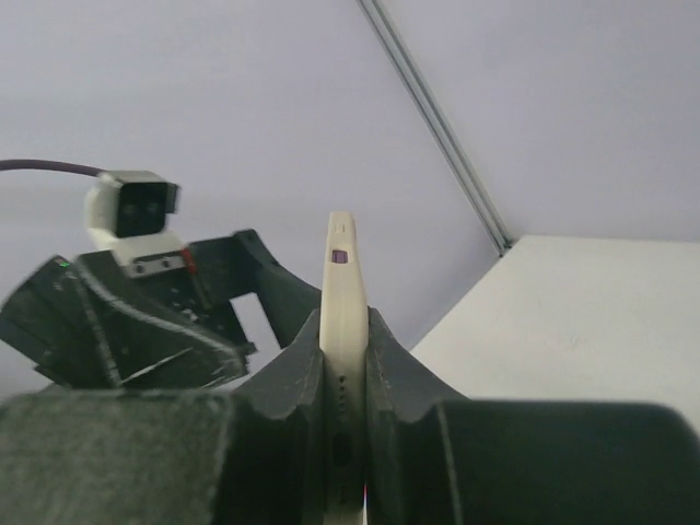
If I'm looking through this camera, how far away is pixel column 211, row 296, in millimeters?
The depth is 306 mm.
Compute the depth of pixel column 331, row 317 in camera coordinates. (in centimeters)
Looks like 11.2 cm.
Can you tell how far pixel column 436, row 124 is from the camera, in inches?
Depth: 33.6 in.
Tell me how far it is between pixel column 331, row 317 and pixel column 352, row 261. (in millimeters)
Looks like 33 mm.
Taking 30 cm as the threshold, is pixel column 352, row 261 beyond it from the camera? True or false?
False.
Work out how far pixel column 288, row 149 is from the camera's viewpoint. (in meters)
0.754 m, roughly.
